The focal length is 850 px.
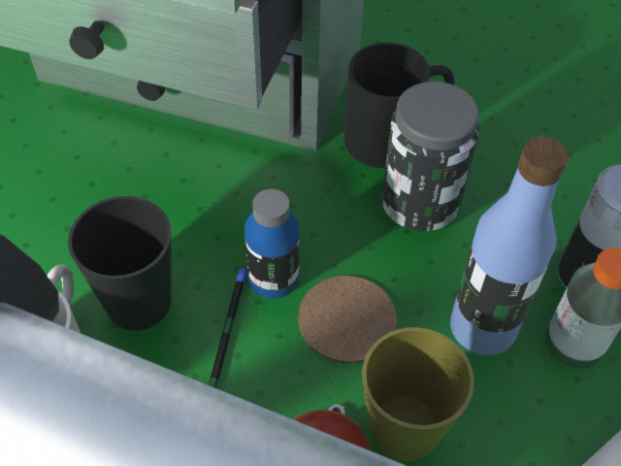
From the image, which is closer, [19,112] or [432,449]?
[432,449]

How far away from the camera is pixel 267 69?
0.71 meters

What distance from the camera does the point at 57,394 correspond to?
0.23 m

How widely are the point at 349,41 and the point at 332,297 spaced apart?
0.29 metres

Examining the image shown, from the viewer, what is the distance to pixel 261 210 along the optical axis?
688 mm

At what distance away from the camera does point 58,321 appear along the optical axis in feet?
2.38

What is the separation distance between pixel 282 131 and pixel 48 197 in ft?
0.79

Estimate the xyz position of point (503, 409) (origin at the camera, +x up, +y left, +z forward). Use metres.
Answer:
(-0.147, -0.161, 0.708)

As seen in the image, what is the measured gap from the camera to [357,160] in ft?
2.85

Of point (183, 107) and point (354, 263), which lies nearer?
point (354, 263)

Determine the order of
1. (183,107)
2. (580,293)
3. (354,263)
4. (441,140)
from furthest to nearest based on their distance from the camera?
(183,107), (354,263), (441,140), (580,293)

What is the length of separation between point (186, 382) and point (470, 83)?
2.492 feet

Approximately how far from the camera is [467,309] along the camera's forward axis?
702 millimetres

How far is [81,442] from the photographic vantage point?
0.721 feet

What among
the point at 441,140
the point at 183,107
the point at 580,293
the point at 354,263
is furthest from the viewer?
the point at 183,107

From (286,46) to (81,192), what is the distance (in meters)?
0.26

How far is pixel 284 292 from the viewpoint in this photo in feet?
2.51

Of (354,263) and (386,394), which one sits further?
(354,263)

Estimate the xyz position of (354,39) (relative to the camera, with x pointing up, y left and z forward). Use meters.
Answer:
(0.209, -0.048, 0.916)

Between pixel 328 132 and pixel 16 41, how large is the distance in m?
0.32

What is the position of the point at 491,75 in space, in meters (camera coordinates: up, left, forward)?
(0.176, -0.202, 0.944)

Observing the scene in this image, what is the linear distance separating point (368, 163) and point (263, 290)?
0.19 metres

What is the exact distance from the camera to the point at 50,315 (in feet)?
0.98
